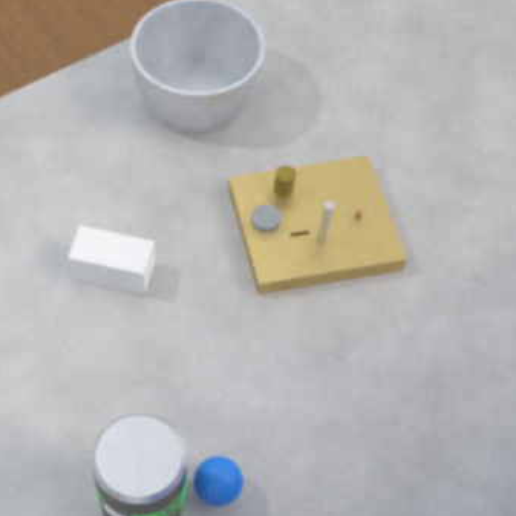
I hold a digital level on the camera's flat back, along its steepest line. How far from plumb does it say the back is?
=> 56 deg
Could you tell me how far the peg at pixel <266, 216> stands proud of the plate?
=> 8 millimetres
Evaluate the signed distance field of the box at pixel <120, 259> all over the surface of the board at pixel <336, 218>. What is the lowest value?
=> 92 millimetres
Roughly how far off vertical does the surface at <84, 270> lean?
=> 0 deg
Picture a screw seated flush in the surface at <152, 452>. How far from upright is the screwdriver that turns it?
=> 0 deg
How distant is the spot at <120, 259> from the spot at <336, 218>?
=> 222 millimetres
